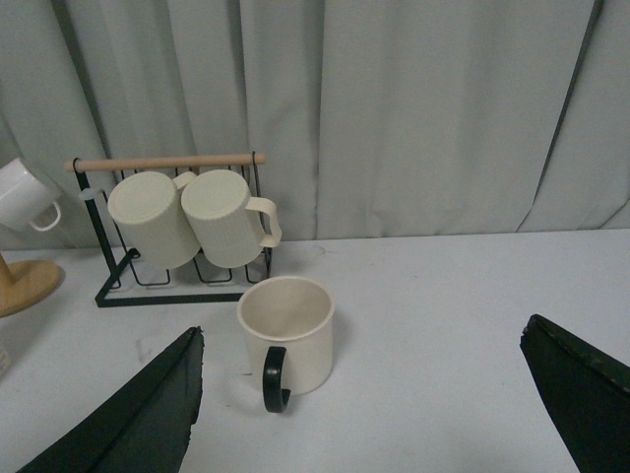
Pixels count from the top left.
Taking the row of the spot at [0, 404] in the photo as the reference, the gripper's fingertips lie above it.
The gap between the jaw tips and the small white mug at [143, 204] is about 0.381 m.
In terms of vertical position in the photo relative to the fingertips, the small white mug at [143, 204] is further up.
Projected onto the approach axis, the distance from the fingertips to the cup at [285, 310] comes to 0.266 m.
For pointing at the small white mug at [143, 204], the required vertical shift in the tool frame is down.
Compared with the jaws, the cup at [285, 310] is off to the left.
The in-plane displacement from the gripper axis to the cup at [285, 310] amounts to 0.042 m to the left and 0.218 m down.
